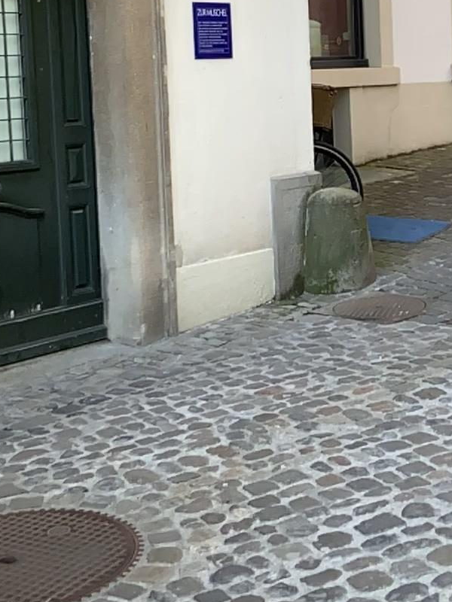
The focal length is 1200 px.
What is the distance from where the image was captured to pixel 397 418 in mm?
4234

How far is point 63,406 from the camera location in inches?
187

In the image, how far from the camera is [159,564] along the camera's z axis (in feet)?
10.7

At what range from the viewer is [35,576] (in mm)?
3240

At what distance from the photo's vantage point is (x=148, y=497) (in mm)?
3766
